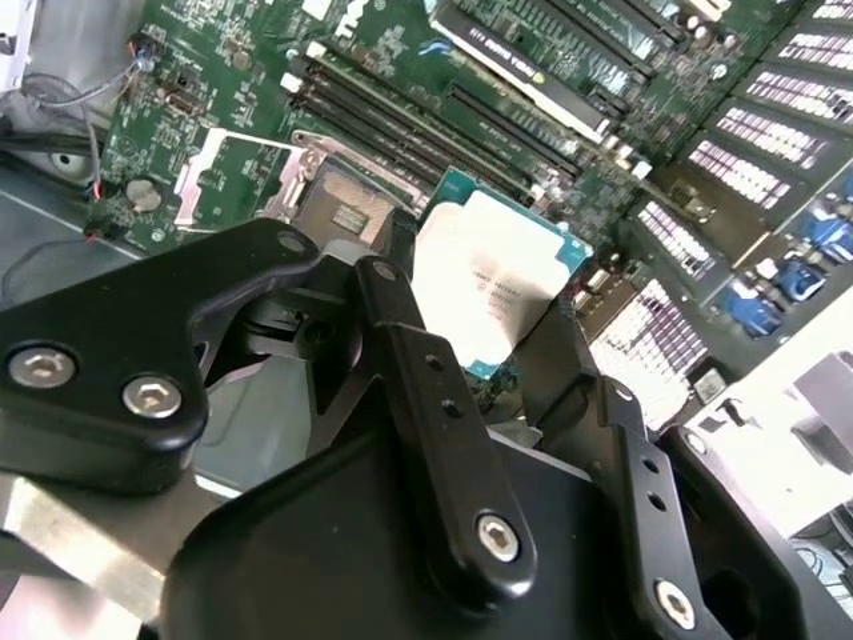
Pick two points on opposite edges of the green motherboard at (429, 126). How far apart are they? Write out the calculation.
Actual size: about 33.5 cm
Edges: (112, 126), (699, 126)
Apparent size = 699 - 112 = 587 px
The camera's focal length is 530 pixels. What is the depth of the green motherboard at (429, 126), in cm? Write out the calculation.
Distance = focal length * actual size / apparent size = 530 * 33.5 / 587 = 30.2 cm
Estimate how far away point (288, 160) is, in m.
0.294
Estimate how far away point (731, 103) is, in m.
0.281
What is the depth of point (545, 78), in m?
0.220
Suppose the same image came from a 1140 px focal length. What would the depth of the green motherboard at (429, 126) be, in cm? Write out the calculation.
Distance = focal length * actual size / apparent size = 1140 * 33.5 / 587 = 65.1 cm
